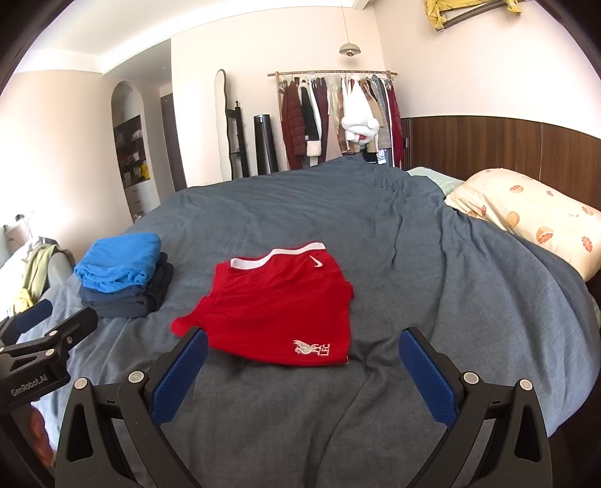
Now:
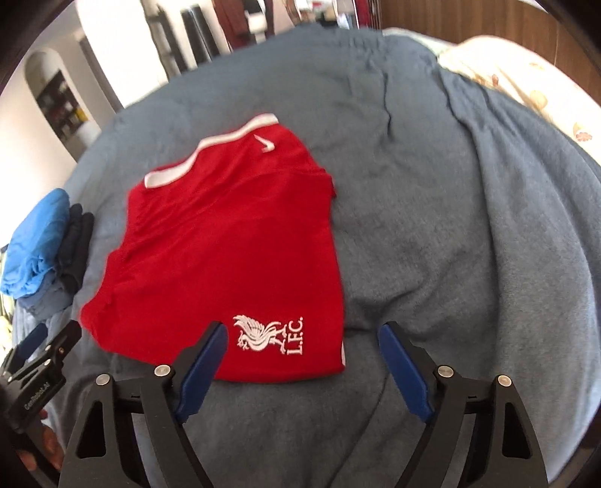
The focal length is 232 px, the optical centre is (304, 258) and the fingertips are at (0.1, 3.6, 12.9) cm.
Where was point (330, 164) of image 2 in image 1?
[353, 281]
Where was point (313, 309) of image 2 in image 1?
[335, 341]
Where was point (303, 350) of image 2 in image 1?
[329, 354]
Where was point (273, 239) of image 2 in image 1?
[319, 310]
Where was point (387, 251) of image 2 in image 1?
[375, 323]
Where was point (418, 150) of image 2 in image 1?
[407, 275]
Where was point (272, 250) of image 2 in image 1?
[317, 315]
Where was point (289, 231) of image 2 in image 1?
[327, 308]
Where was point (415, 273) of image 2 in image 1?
[387, 332]
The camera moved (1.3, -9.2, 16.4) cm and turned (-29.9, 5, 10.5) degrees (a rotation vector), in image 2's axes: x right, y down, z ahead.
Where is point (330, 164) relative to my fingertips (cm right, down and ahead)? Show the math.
In image 1: (353, 281)
Lens distortion: too large to triangulate
Depth by eye ~ 24.3 cm
Right of the camera ~ 3.0 cm
Down from the camera ~ -10.5 cm
Offset = (right, down, depth) - fingertips = (3.0, -10.5, 24.3) - (0.1, 3.6, 12.9) = (2.9, -14.1, 11.4) cm
Between the fingers? no
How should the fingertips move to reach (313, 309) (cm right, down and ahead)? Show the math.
In image 1: (335, 341)
Lens distortion: small
Without the rotation = (335, 341) rotated by (29.9, -5, -10.5) degrees = (316, 212)
Parallax in y = 212 - 309 = -97 px
Pixels from centre = 212 - 258 = -46 px
Depth = (focal length * move down - pixels from centre * move ahead) / parallax = (232 * (-9.2) - (-46) * 16.4) / (-97) = (-2134.4 - (-754.4)) / (-97) = -1380 / (-97) = 14.2 cm
Right of the camera = (x - centre x) * depth / focal length = (313 - 304) * 14.2 / 232 = 0.6 cm
Down from the camera = (y - centre y) * depth / focal length = (309 - 258) * 14.2 / 232 = 3.1 cm
Offset = (right, down, depth) - fingertips = (0.6, 3.1, 14.2) - (0.1, 3.6, 12.9) = (0.5, -0.5, 1.3) cm
Between the fingers? maybe
